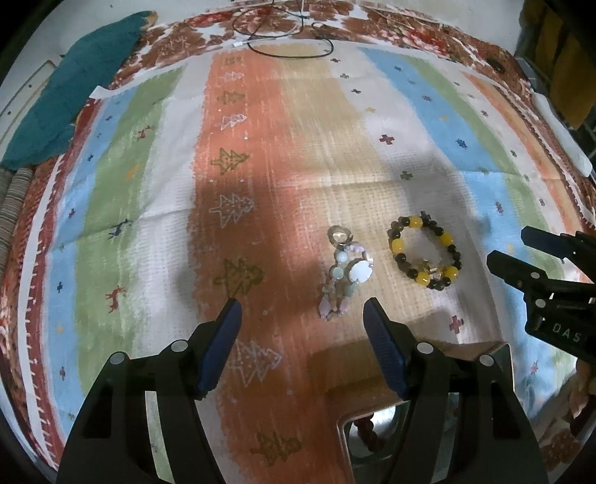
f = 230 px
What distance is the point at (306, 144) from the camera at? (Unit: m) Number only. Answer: 0.24
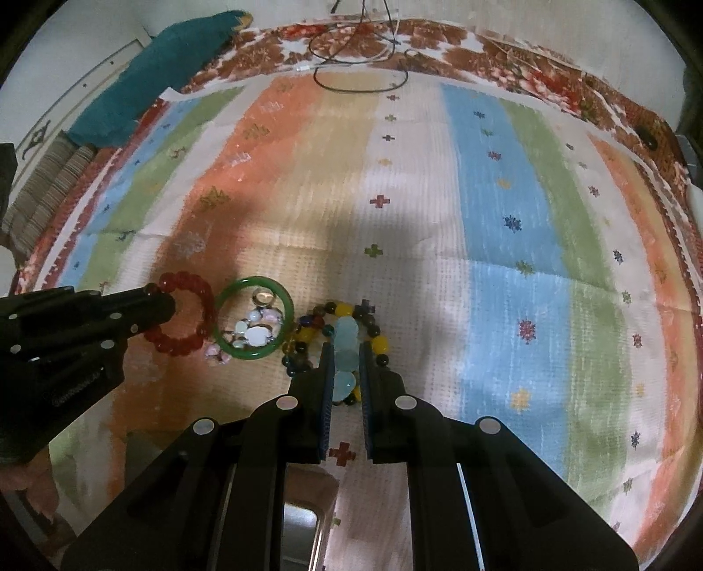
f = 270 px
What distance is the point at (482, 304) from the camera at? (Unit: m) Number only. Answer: 0.20
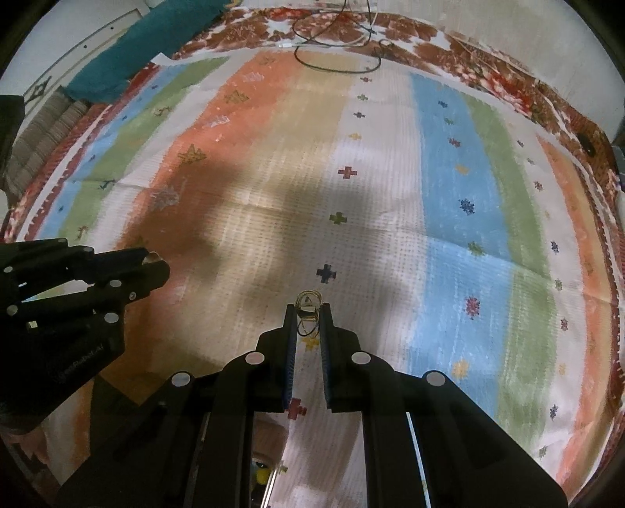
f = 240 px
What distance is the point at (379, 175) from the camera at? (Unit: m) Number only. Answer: 0.24
